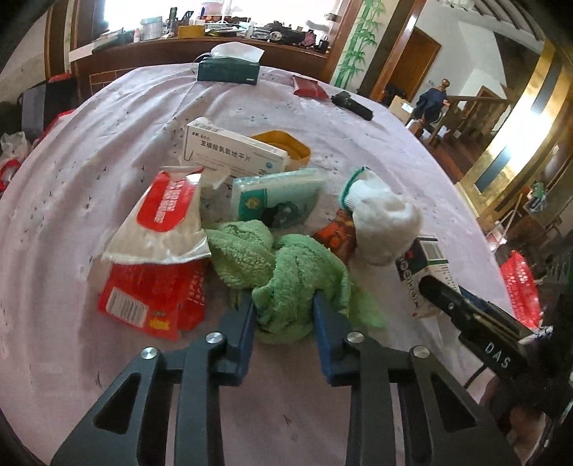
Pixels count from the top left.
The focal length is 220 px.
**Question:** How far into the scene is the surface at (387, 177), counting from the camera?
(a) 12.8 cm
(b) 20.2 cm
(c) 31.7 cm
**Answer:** c

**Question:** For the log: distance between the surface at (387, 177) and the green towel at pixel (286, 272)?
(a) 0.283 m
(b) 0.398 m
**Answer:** a

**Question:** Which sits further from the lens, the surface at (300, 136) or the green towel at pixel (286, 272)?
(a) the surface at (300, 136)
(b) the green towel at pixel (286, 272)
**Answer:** a

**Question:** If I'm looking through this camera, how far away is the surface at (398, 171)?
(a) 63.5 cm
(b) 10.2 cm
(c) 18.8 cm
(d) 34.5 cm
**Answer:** d

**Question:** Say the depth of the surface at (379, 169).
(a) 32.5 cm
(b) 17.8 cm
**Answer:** a

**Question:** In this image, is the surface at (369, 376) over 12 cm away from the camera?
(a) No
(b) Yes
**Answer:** a

